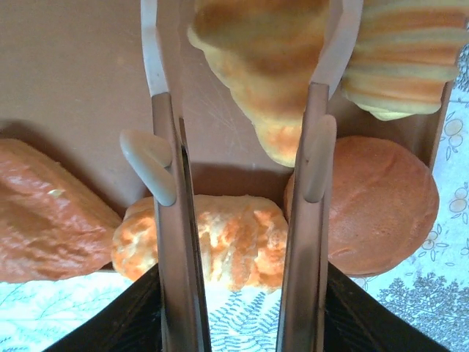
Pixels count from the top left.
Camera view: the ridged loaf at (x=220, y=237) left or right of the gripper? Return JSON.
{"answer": "left"}

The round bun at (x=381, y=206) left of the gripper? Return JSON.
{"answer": false}

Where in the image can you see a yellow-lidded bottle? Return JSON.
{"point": null}

